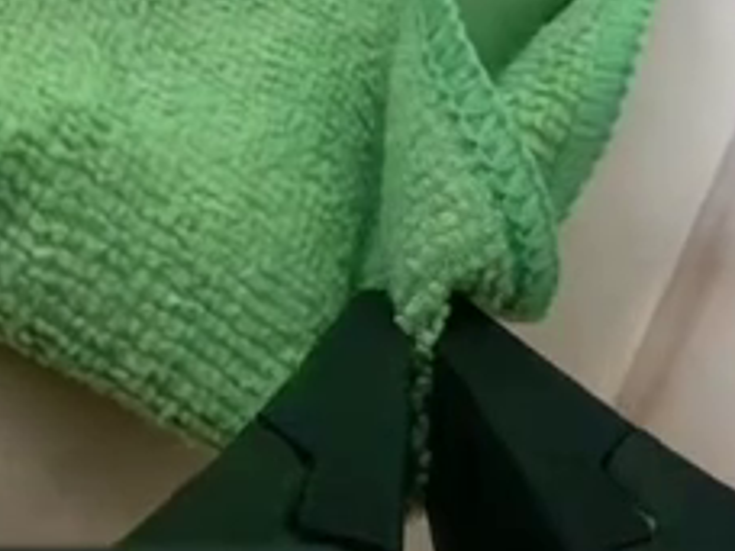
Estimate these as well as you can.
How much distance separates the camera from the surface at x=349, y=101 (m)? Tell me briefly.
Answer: Roughly 0.136 m.
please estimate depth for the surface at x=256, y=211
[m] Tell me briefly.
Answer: Maybe 0.122 m.
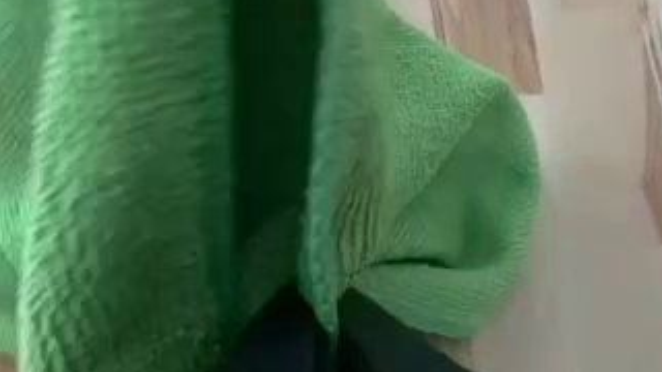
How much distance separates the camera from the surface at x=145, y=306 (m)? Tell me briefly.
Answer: Roughly 0.099 m.
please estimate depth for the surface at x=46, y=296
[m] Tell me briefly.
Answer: Maybe 0.092 m.
